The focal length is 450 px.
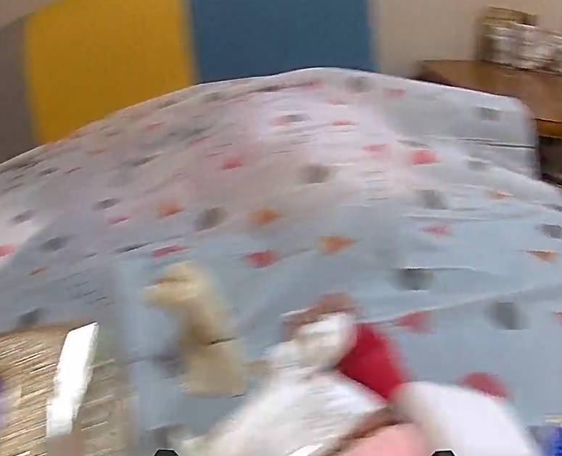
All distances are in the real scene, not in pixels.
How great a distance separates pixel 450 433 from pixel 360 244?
237 millimetres

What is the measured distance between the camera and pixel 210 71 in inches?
34.96

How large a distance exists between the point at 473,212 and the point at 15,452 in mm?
487

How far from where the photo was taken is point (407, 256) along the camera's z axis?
1.361ft

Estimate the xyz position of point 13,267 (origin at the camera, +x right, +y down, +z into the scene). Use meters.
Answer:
(-0.348, 0.032, 0.507)

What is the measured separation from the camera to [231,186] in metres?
0.546

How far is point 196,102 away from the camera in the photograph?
2.620 feet

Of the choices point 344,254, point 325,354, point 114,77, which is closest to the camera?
point 325,354

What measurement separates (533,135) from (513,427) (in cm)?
59.5

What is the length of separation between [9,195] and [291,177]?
0.489 meters

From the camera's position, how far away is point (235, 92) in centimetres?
77.3

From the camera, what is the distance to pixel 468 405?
0.698 feet

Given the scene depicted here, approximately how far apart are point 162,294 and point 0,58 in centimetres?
96.9

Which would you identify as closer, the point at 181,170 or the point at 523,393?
the point at 523,393

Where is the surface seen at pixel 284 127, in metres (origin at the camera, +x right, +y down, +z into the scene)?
(0.004, -0.136, 0.588)

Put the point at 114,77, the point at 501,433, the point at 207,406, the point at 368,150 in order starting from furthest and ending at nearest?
the point at 114,77, the point at 368,150, the point at 207,406, the point at 501,433

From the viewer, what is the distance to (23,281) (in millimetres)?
475

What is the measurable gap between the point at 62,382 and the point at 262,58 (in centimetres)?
80.8

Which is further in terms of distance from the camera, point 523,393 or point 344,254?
point 344,254

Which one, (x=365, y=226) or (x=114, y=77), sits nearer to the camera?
(x=365, y=226)

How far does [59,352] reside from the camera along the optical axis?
224 millimetres

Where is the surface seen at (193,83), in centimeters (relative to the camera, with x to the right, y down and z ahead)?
(-18.0, -31.1, 89.5)

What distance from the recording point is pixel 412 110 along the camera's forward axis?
693 mm
